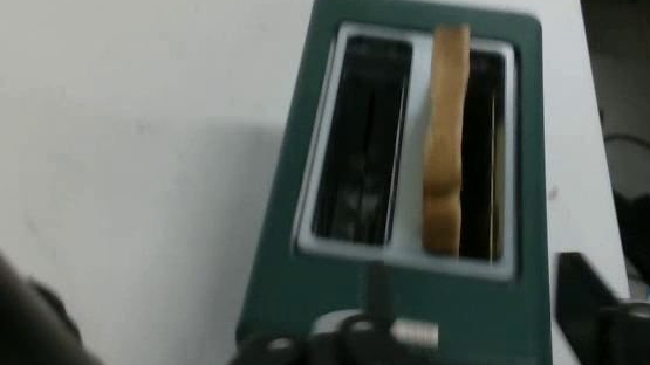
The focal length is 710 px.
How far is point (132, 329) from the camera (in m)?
0.430
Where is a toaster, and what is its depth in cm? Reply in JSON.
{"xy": [414, 163], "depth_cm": 31.9}
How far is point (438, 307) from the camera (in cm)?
28.0
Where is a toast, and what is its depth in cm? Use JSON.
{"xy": [447, 139], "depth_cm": 27.0}
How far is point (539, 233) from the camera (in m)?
0.303
